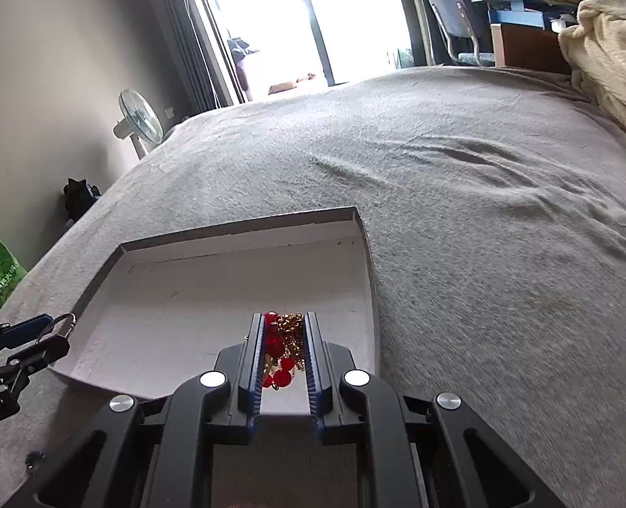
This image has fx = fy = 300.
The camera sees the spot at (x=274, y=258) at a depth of 12 inches.
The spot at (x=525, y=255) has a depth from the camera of 9 inches.
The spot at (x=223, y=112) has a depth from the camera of 34 inches.
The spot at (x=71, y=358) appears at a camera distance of 8 inches.
